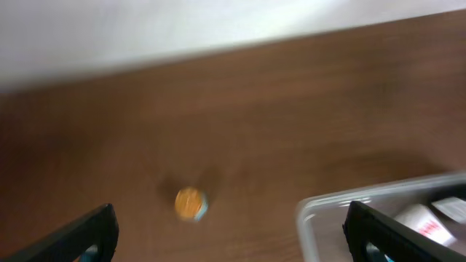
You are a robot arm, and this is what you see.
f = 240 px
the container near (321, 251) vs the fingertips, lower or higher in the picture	Lower.
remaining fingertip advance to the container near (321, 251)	164 millimetres.
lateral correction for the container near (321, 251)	Right.
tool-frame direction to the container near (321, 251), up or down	Down.
